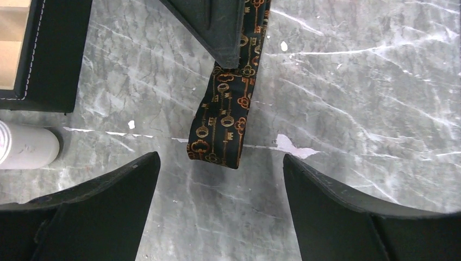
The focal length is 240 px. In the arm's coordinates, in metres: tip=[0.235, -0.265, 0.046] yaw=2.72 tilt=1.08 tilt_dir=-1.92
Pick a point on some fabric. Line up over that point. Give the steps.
Fabric: pixel (215, 145)
Where the gripper would land: (221, 160)
Offset right in the image ≈ -0.004 m
Offset up in the image ≈ 0.009 m
Image right, in the arm's axes = (cos(yaw), sin(yaw)) = (cos(2.72), sin(2.72)) = (-0.912, 0.409)
Image up, in the arm's axes = (-sin(yaw), cos(yaw)) = (-0.409, -0.912)
Move = offset right × image right + offset up × image up = -0.004 × (-0.912, 0.409) + 0.009 × (-0.409, -0.912) = (0.000, -0.010) m
Target = tip + move = (0.235, -0.265) + (0.000, -0.010) = (0.235, -0.275) m
Length of the move = √(0.000² + (-0.010)²) = 0.010 m
Already lined up (within 0.02 m)? 0.010 < 0.02, so yes
